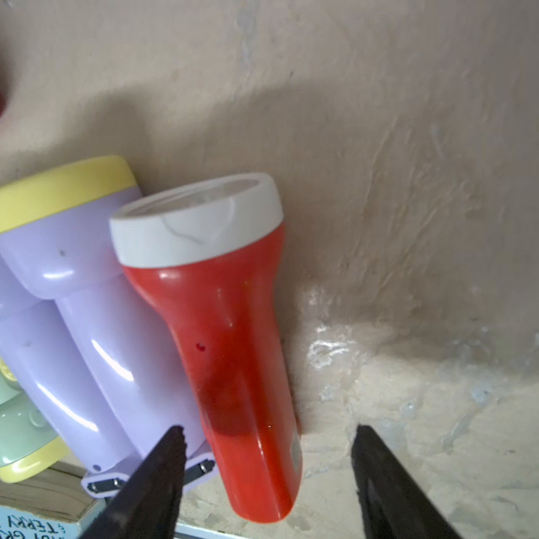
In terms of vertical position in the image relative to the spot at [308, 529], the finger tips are further up.
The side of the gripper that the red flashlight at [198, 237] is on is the left.
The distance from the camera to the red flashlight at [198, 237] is 7.1 cm.
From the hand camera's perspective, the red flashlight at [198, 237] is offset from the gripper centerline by 6.3 cm up.
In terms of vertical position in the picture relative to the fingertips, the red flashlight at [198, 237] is further up.
